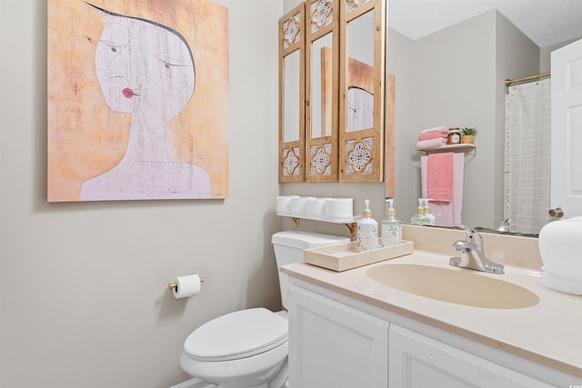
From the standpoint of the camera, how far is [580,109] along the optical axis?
0.90 meters

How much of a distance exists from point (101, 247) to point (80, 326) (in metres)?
0.35

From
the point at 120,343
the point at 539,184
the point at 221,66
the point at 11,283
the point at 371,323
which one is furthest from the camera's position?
the point at 221,66

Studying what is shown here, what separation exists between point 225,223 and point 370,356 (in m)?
1.15

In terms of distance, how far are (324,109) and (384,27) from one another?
1.56 feet

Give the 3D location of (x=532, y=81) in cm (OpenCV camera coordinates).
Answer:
(82, -38, 102)

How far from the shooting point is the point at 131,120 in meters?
1.42

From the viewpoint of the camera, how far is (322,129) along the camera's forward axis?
167 cm

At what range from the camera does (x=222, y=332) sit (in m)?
1.35

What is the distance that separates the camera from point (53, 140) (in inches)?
48.6

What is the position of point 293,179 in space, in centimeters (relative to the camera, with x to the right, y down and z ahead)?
(1, -9, 185)

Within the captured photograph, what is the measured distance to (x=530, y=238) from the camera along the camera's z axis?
39.7 inches

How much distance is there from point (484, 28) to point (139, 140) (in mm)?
1540

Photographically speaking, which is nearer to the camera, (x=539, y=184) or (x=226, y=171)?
(x=539, y=184)

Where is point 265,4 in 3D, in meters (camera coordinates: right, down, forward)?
(-0.16, -1.19, 1.88)

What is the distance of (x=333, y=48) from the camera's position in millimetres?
1603

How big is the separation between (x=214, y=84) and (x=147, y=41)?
36cm

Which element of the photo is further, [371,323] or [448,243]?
[448,243]

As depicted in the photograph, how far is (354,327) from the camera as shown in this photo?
82 cm

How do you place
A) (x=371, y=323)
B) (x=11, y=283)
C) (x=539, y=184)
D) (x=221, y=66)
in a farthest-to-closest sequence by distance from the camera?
(x=221, y=66) → (x=11, y=283) → (x=539, y=184) → (x=371, y=323)

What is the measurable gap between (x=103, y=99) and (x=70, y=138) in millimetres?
224

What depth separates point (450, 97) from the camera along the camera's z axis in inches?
48.2

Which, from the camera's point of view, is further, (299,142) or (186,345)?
(299,142)
